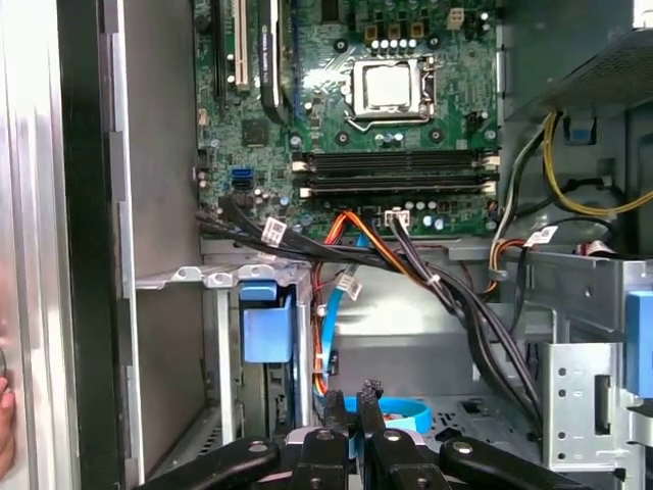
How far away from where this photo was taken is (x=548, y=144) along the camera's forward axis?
0.300 m

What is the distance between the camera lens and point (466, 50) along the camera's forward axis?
1.051 ft

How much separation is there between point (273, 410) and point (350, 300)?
159 mm

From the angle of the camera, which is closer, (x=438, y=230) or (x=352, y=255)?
(x=352, y=255)

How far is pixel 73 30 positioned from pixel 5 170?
256 millimetres

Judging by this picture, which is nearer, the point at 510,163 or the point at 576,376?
the point at 576,376

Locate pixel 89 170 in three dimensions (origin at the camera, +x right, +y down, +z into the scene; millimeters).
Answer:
(-105, -35, 177)

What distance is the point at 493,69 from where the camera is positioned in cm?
32.1

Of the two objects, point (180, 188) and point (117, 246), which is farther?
point (180, 188)

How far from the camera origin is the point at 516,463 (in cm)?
10.3

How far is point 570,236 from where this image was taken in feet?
1.041

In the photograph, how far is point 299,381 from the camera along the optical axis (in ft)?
0.677

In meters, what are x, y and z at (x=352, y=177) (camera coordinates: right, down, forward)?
(0.021, -0.058, 0.322)

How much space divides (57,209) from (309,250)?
0.820 feet

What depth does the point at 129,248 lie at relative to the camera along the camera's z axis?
0.605ft

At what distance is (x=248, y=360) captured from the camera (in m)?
0.194

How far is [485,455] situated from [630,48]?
8.33 inches
